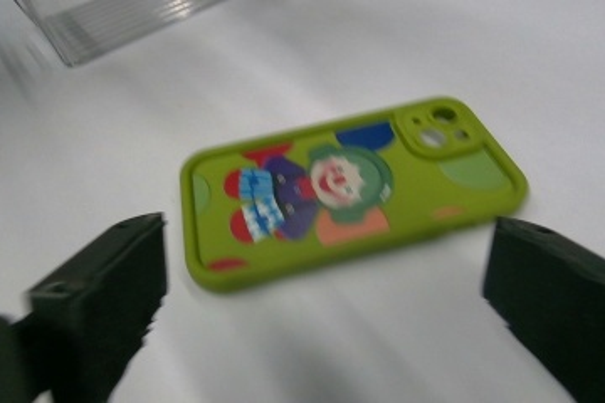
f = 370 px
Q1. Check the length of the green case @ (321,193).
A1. About 14.9 cm.

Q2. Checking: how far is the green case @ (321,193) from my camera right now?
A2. About 16.5 cm.

